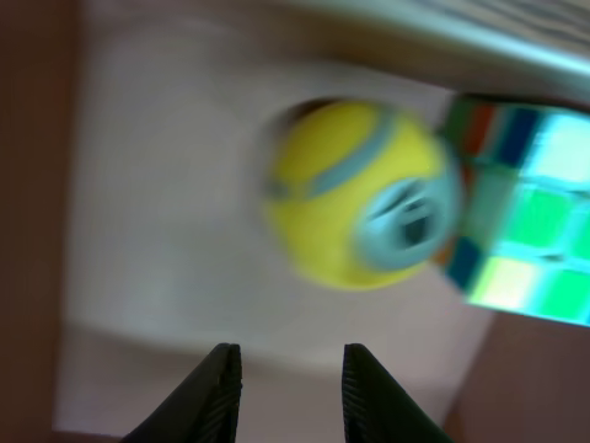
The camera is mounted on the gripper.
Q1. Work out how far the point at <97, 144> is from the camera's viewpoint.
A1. About 5.6 in

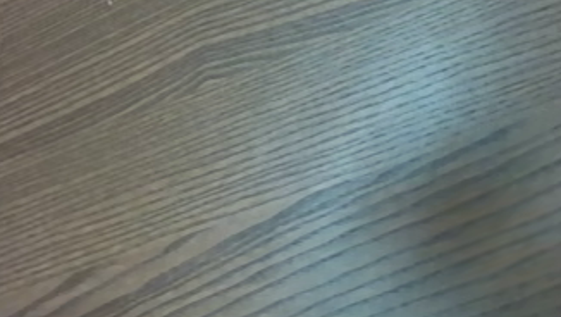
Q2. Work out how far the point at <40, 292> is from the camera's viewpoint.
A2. About 14.4 in

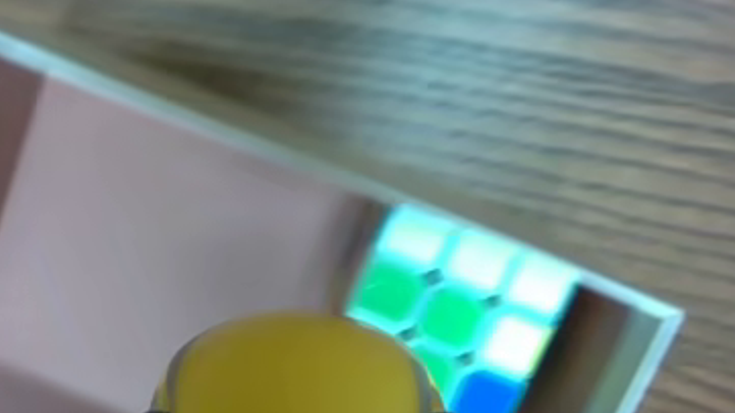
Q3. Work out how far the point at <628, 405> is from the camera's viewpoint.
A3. About 6.3 in

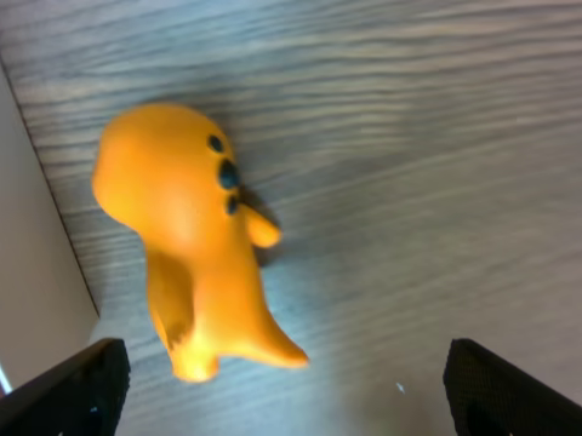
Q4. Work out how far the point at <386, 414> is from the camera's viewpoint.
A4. About 12.2 in

